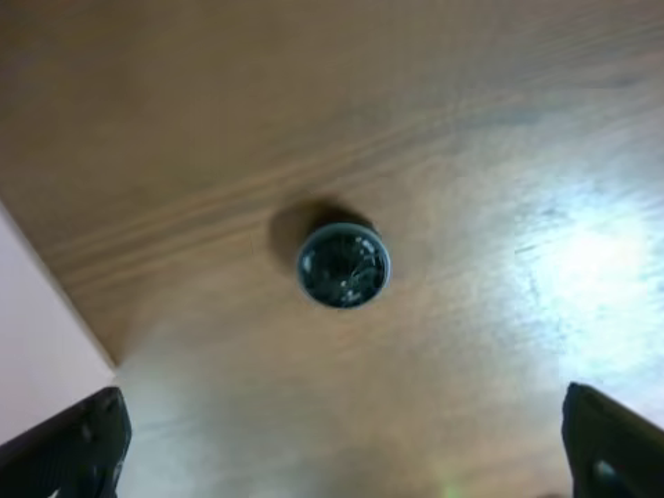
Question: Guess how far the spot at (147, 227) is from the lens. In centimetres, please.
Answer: 25.7 centimeters.

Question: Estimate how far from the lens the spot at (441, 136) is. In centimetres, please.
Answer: 24.1 centimeters.

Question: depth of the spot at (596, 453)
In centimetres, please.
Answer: 8.0 centimeters.

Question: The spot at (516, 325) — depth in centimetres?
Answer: 29.2 centimeters.

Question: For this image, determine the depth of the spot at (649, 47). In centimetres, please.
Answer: 22.6 centimeters.

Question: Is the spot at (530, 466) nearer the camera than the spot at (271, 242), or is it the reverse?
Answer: The spot at (271, 242).

